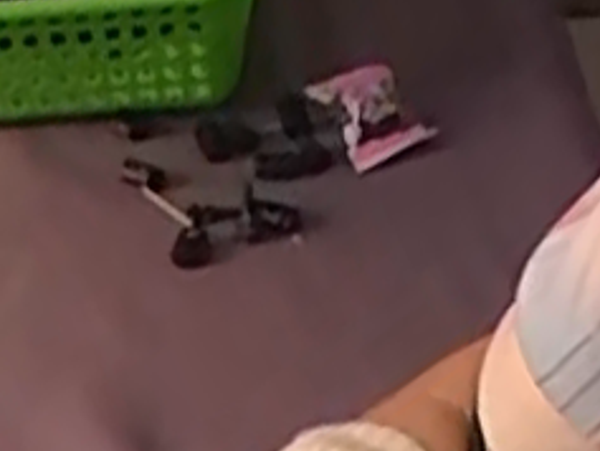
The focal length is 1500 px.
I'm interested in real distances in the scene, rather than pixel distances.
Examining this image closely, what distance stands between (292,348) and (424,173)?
135 mm

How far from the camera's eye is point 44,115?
764 millimetres

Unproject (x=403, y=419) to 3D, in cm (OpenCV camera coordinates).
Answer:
(2.3, 4.4, 34.7)

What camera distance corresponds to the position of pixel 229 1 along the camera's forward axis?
0.719 metres

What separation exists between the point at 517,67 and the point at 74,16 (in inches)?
8.82

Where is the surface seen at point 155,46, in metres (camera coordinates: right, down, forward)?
(-0.070, -0.087, 0.732)

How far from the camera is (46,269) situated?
658mm

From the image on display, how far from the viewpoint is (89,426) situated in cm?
56.7

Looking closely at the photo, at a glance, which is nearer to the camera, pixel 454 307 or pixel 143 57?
pixel 454 307

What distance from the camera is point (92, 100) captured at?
0.756m

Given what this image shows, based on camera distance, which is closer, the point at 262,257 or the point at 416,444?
the point at 416,444

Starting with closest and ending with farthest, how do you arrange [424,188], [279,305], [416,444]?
[416,444] → [279,305] → [424,188]

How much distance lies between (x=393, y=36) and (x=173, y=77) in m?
0.234

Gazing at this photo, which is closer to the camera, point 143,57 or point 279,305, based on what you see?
point 279,305

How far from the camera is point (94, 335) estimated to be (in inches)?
24.22

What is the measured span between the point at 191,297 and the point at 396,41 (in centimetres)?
36.0

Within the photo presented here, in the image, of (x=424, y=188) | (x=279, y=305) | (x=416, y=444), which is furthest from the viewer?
(x=424, y=188)

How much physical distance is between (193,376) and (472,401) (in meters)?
0.253

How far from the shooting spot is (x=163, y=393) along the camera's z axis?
582 millimetres

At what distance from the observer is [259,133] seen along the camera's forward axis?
0.748 m

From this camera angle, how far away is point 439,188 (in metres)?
0.688

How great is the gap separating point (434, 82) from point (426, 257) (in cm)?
12.4

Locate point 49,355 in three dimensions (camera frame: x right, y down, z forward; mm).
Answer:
(-102, 53, 607)
